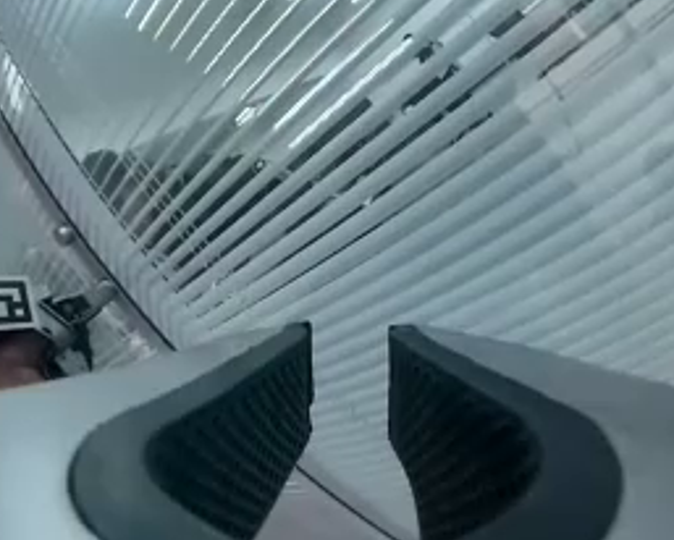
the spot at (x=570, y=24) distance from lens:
19.3 centimeters
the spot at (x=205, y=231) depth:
41.4 centimeters
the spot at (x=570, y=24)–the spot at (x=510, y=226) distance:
15.4 centimeters
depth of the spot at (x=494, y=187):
27.8 centimeters
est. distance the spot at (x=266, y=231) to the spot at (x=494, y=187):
21.3 centimeters
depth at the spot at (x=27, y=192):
51.0 centimeters
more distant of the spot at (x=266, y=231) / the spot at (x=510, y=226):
the spot at (x=266, y=231)
